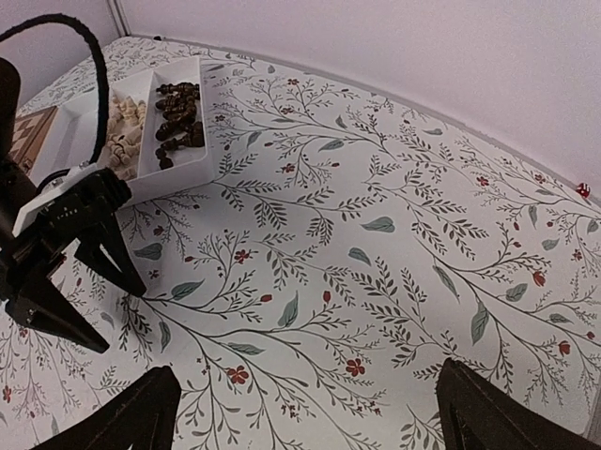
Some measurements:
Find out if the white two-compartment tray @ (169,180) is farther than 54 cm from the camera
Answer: No
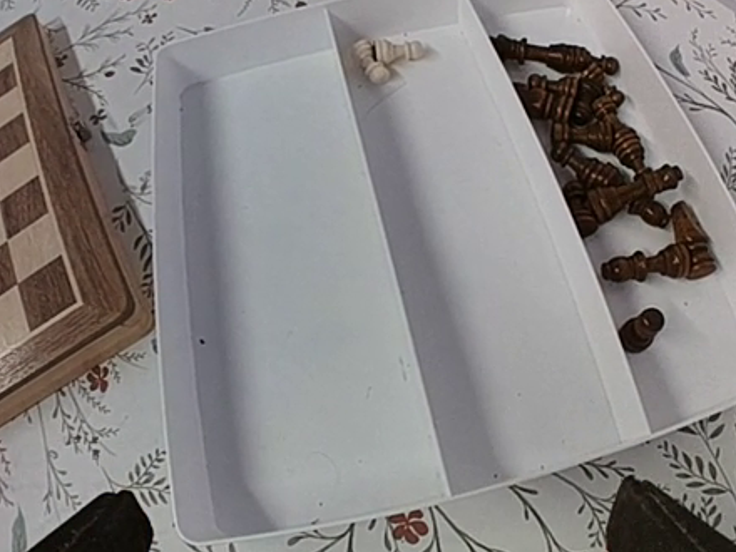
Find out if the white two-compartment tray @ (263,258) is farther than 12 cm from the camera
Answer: Yes
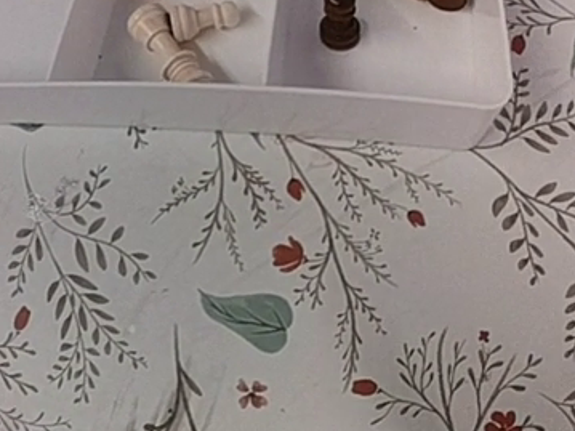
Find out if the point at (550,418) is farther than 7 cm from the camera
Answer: Yes
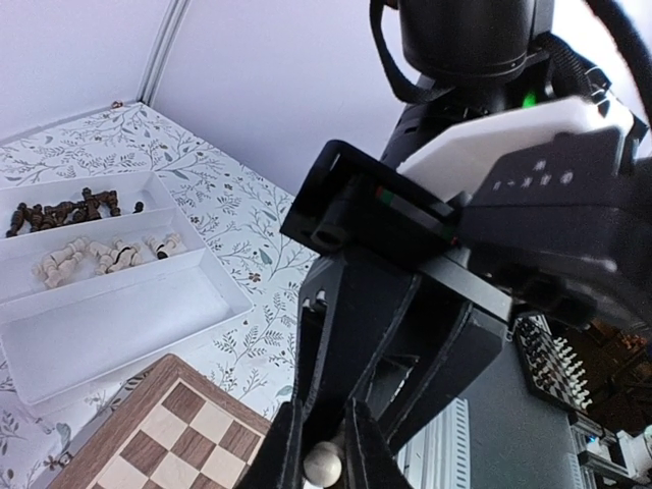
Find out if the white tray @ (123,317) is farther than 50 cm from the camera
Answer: No
